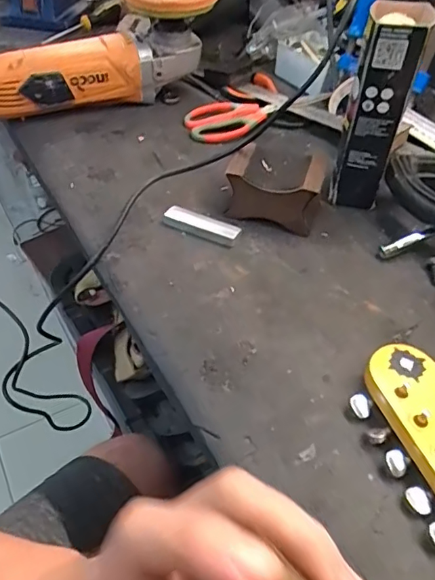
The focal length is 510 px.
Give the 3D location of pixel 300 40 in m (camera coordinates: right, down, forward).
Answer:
(0.129, -0.391, 0.801)

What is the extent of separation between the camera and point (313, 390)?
1.348ft

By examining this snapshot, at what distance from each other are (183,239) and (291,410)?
21.3cm

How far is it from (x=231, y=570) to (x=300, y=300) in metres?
0.347

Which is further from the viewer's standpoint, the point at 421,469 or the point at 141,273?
the point at 141,273

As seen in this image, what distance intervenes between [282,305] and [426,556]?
219 mm

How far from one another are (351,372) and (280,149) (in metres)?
0.350

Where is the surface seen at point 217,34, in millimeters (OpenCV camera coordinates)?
(-1, -443, 878)

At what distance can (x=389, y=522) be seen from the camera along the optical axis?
347mm

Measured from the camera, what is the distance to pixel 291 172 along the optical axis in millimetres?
538

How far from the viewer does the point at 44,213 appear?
5.499 ft

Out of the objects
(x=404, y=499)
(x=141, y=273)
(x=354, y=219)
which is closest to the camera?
(x=404, y=499)

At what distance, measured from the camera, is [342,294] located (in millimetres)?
485

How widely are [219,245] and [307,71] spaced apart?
42.4cm

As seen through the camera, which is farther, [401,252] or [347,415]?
[401,252]

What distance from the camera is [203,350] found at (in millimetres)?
431

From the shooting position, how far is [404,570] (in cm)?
32.8

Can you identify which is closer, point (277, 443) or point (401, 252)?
point (277, 443)

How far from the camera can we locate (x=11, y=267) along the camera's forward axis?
1556 millimetres

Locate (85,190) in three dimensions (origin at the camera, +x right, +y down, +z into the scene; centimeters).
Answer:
(-15.2, -11.5, 57.9)

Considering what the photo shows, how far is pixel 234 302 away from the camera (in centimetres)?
47.1

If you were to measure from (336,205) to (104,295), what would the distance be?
0.511 metres

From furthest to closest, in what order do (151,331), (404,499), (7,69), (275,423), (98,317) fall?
1. (98,317)
2. (7,69)
3. (151,331)
4. (275,423)
5. (404,499)
